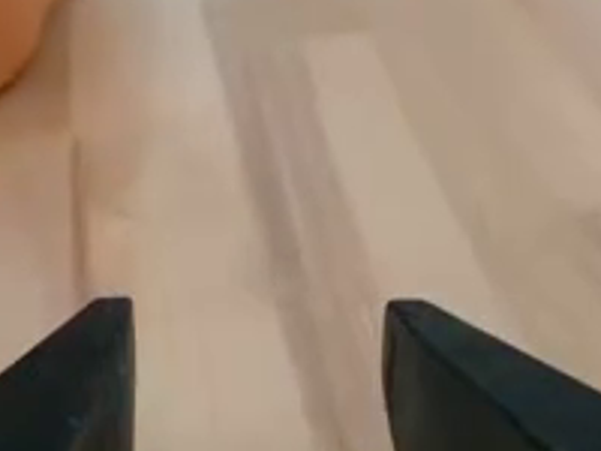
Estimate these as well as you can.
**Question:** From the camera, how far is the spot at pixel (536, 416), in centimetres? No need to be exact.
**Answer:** 8 cm

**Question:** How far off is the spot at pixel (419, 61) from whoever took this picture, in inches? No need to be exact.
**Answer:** 11 in

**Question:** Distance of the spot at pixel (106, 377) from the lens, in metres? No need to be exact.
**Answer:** 0.08 m

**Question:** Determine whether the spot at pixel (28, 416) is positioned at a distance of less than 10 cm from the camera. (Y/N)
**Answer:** Y

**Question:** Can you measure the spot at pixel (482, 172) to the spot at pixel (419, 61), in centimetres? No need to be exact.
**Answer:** 5 cm

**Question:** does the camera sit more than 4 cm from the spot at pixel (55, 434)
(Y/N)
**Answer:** Y

